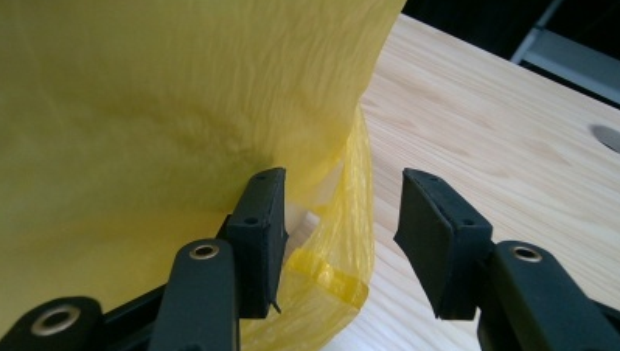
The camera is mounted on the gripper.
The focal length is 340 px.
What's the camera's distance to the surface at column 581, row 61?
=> That's 143.6 cm.
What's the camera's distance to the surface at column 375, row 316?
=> That's 16.2 cm.
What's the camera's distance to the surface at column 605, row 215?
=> That's 24.9 cm.
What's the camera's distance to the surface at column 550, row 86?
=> That's 39.2 cm.
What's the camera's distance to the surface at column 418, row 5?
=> That's 185.5 cm.
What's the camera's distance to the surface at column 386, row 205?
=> That's 21.2 cm.
